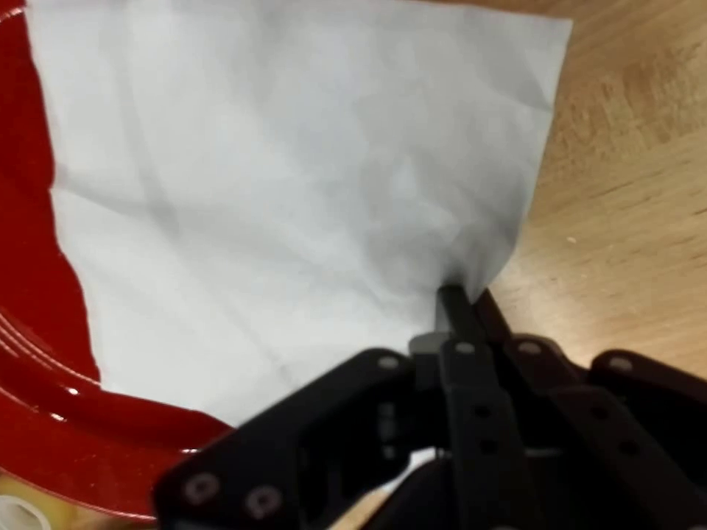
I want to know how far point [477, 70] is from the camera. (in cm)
15.8 cm.

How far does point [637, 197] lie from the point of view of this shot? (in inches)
6.6 in.

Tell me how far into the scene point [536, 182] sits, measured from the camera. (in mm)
172 mm.

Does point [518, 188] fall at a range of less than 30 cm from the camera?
Yep.

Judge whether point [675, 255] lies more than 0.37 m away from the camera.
Nope.

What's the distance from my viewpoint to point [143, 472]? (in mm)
233 mm.

